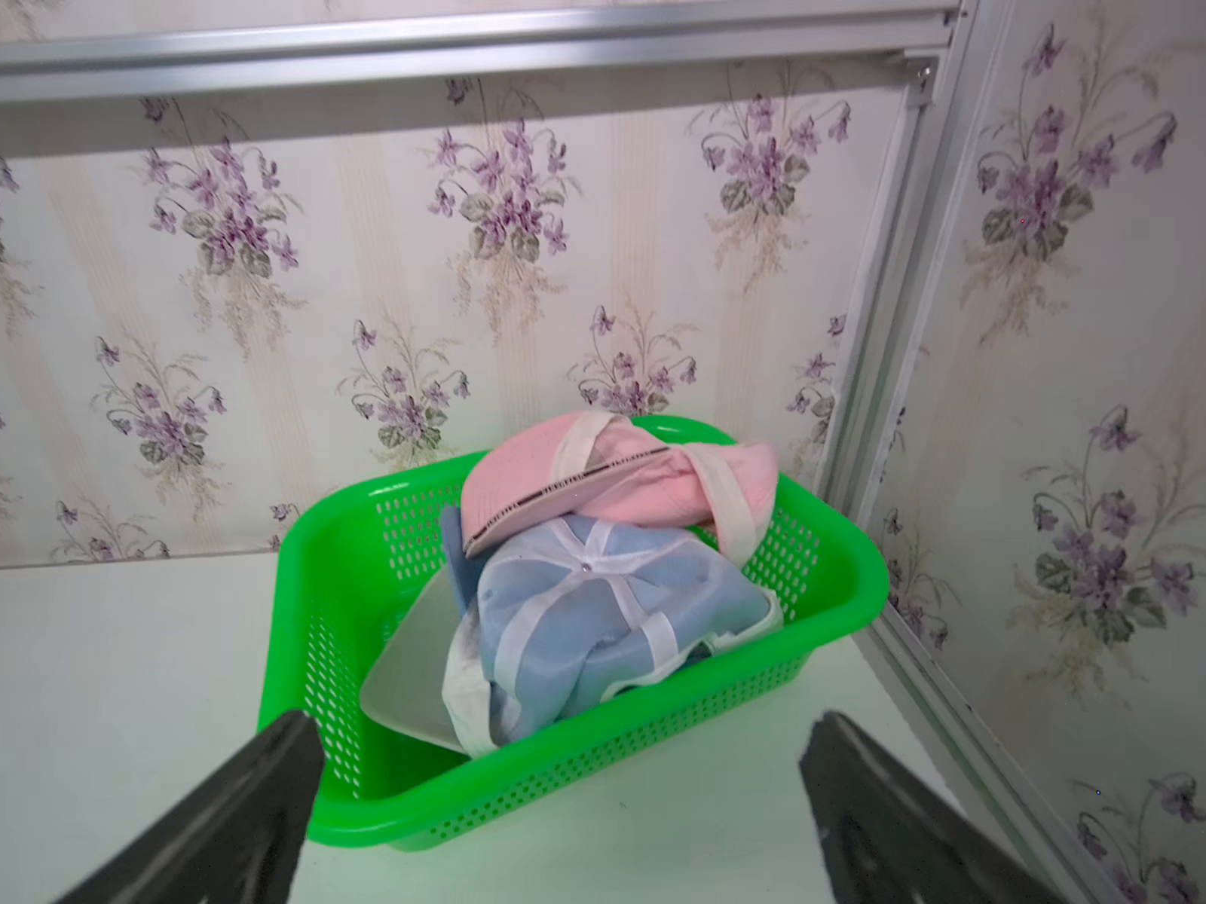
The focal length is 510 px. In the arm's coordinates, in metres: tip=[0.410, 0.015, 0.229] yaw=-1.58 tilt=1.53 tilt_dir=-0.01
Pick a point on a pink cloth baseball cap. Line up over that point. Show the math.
Pink cloth baseball cap: pixel (637, 490)
Where the gripper would land: below the picture
Gap right in the picture ≈ 0.050 m
Gap up in the picture ≈ 0.220 m
Picture right, in the arm's axes = (cos(yaw), sin(yaw)) = (cos(-1.58), sin(-1.58)) = (-0.009, -1.000)
Picture up, in the arm's axes = (-sin(yaw), cos(yaw)) = (1.000, -0.009)
Move = gap right × picture right + gap up × picture up = 0.050 × (-0.009, -1.000) + 0.220 × (1.000, -0.009) = (0.220, -0.052) m
Target = tip + move = (0.410, 0.015) + (0.220, -0.052) = (0.630, -0.037) m
Length of the move = √(0.220² + (-0.052)²) = 0.226 m
Already lined up (within 0.02 m)? 0.226 ≥ 0.02, so no
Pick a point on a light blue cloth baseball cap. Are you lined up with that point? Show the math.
Light blue cloth baseball cap: pixel (606, 619)
Where the gripper would land: below the picture
Gap right in the picture ≈ 0.023 m
Gap up in the picture ≈ 0.138 m
Picture right, in the arm's axes = (cos(yaw), sin(yaw)) = (cos(-1.58), sin(-1.58)) = (-0.009, -1.000)
Picture up, in the arm's axes = (-sin(yaw), cos(yaw)) = (1.000, -0.009)
Move = gap right × picture right + gap up × picture up = 0.023 × (-0.009, -1.000) + 0.138 × (1.000, -0.009) = (0.138, -0.024) m
Target = tip + move = (0.410, 0.015) + (0.138, -0.024) = (0.548, -0.009) m
Length of the move = √(0.138² + (-0.024)²) = 0.140 m
Lined up (within 0.02 m)? 0.140 ≥ 0.02, so no
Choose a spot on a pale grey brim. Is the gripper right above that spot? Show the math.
Pale grey brim: pixel (409, 689)
Where the gripper would land: below the picture
Gap right in the picture ≈ -0.110 m
Gap up in the picture ≈ 0.175 m
Picture right, in the arm's axes = (cos(yaw), sin(yaw)) = (cos(-1.58), sin(-1.58)) = (-0.009, -1.000)
Picture up, in the arm's axes = (-sin(yaw), cos(yaw)) = (1.000, -0.009)
Move = gap right × picture right + gap up × picture up = -0.110 × (-0.009, -1.000) + 0.175 × (1.000, -0.009) = (0.176, 0.108) m
Target = tip + move = (0.410, 0.015) + (0.176, 0.108) = (0.586, 0.123) m
Length of the move = √(0.176² + 0.108²) = 0.206 m
Lined up (within 0.02 m)? 0.206 ≥ 0.02, so no
